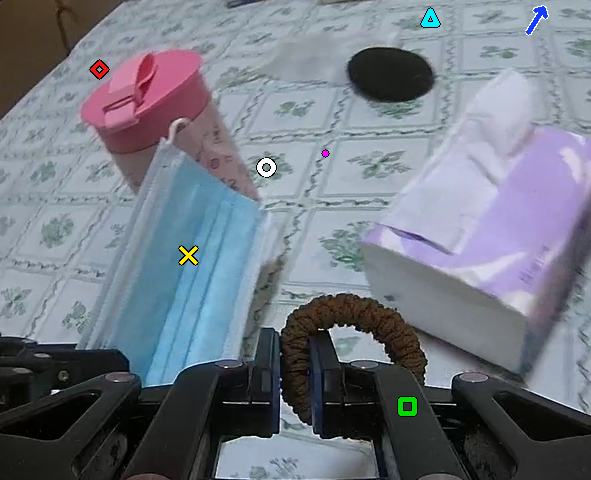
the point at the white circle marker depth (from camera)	43.3 cm
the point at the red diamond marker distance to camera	72.9 cm
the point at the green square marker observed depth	7.9 cm
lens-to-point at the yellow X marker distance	27.6 cm
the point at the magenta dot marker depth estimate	42.3 cm
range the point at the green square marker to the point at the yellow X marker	21.3 cm
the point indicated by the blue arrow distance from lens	48.9 cm
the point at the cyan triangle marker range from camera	54.3 cm
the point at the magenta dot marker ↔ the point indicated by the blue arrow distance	33.6 cm
